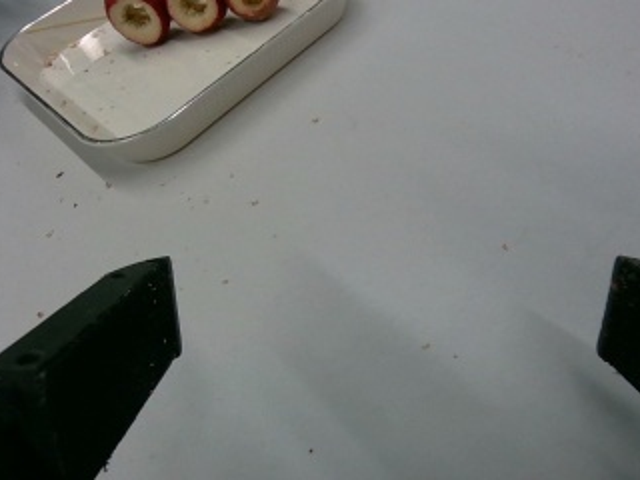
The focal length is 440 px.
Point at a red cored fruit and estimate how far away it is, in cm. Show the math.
Location: (141, 19)
Opposite edges: (111, 23), (169, 23)
Apparent size = 169 - 111 = 58 px
Physical size ≈ 3.0 cm
Depth = focal length × physical size / apparent size = 440 × 3.0 / 58 = 22.8 cm
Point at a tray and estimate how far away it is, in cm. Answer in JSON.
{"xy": [129, 97], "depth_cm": 20.7}
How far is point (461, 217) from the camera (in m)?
0.135
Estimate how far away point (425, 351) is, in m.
0.115
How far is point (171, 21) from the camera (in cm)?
23.5
